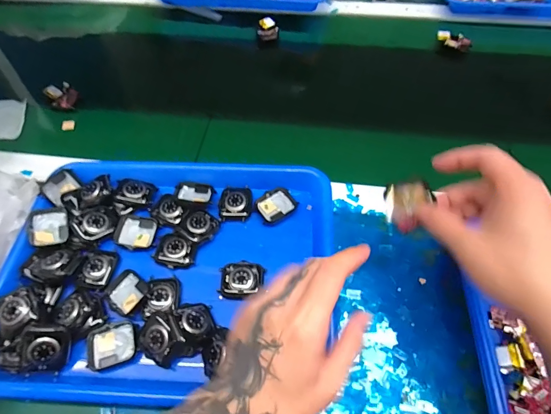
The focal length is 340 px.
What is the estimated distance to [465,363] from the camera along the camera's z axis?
0.32 metres

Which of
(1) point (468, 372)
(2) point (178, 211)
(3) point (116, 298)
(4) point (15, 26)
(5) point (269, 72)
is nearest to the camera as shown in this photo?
(1) point (468, 372)

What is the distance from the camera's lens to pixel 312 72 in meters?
1.08

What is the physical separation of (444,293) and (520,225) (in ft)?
0.51

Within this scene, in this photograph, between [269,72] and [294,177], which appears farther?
[269,72]

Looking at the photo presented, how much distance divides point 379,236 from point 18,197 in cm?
39.8

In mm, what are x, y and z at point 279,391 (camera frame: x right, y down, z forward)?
(2, 114, 212)

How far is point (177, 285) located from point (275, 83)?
2.898 ft

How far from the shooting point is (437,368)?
0.32 m

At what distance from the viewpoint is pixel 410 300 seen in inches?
13.68

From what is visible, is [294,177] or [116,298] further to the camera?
[294,177]

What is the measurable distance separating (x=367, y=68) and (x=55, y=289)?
97.7 centimetres

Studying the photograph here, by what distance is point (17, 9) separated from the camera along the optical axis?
2.266ft

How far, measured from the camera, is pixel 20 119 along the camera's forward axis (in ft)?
1.54

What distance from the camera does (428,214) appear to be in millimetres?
279

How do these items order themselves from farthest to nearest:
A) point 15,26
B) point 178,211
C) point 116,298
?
1. point 15,26
2. point 178,211
3. point 116,298

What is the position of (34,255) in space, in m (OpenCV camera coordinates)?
(-0.252, 0.051, 0.361)

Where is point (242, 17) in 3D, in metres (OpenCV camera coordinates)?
(-0.061, -0.350, 0.637)

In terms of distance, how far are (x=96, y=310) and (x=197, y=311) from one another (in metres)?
0.10

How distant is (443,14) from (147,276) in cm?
66.0

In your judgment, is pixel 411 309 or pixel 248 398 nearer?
pixel 248 398

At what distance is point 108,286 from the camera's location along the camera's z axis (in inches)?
13.88

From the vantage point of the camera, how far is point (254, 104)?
3.768 ft
